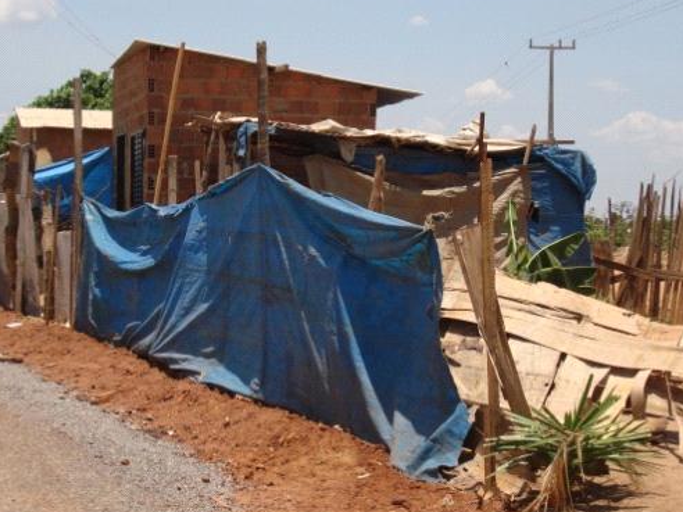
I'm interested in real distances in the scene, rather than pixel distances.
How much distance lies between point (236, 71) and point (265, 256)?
710 cm

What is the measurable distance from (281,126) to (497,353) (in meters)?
6.77

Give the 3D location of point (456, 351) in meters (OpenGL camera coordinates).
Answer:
(0.87, -0.72, -8.67)

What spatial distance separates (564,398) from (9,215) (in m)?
11.9

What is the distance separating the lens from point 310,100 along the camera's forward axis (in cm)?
1721

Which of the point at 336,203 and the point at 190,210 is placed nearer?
the point at 336,203

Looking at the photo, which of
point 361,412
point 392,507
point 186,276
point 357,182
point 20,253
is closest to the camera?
point 392,507

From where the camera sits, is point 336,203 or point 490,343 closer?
point 490,343

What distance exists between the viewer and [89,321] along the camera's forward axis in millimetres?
14769

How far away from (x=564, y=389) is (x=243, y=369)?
3446 mm

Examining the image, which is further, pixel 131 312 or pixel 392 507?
pixel 131 312

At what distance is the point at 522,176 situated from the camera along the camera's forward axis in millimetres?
14772

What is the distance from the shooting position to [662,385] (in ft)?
28.1

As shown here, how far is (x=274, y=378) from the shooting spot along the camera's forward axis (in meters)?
9.98

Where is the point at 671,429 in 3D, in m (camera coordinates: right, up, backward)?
(2.41, -1.27, -8.40)

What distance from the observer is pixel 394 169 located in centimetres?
1446

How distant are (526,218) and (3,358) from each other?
21.9 feet

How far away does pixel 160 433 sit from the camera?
9.61 m

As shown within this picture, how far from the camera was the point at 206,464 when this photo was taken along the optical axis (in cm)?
853

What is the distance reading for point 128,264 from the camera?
13619 mm

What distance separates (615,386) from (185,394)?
431cm

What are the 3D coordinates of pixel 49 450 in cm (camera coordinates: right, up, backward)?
(-221, -147, -865)

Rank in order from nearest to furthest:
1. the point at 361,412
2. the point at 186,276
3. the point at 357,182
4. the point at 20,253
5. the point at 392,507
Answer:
the point at 392,507, the point at 361,412, the point at 186,276, the point at 357,182, the point at 20,253
